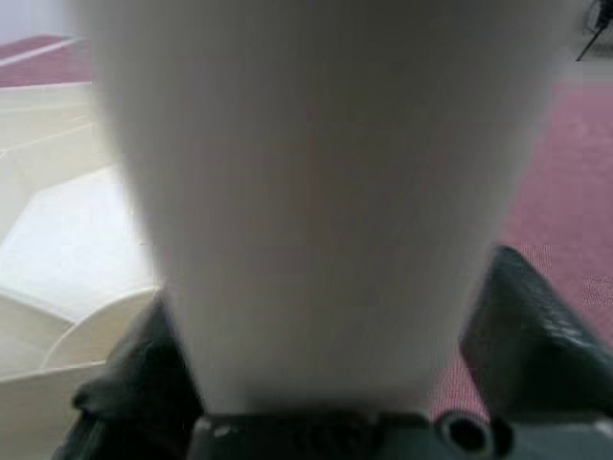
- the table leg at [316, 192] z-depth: 5 centimeters.
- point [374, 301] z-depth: 6 centimeters.
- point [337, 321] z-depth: 6 centimeters.
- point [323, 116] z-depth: 5 centimeters.
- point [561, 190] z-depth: 30 centimeters.
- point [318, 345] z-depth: 6 centimeters.
